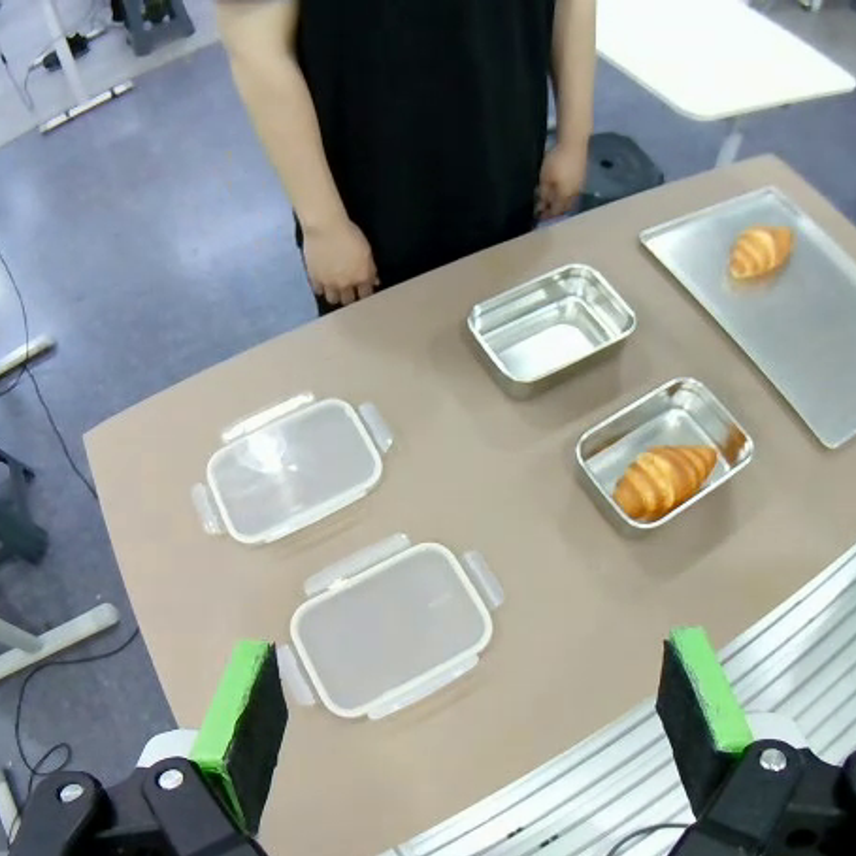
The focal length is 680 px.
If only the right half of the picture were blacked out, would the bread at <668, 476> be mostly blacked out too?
yes
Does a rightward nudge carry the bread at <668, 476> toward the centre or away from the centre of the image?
away from the centre
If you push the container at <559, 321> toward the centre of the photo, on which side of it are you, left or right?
right
